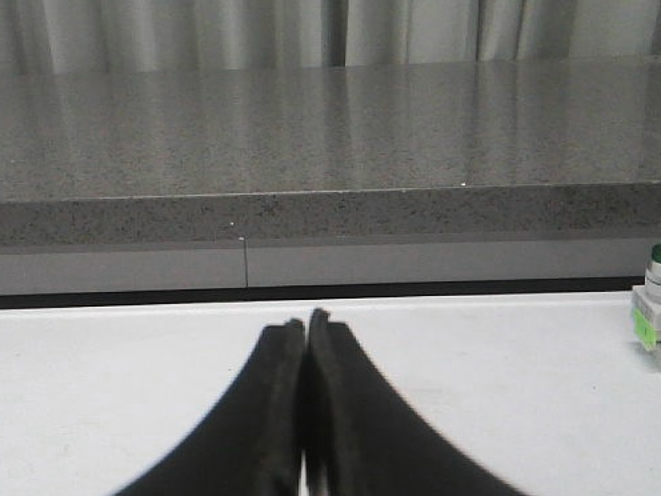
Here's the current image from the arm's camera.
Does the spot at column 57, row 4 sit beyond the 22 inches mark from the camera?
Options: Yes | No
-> Yes
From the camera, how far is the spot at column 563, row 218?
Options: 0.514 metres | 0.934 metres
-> 0.514 metres
